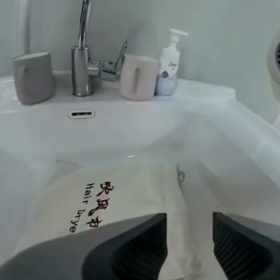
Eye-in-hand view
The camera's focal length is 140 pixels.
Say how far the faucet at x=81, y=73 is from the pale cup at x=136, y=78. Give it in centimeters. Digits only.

12.1

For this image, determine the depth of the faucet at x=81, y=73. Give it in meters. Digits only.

0.305

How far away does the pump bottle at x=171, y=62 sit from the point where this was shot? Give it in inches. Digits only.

12.6

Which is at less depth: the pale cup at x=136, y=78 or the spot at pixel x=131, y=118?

pale cup at x=136, y=78

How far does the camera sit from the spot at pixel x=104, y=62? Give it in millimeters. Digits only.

305

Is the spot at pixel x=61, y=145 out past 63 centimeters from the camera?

Nope

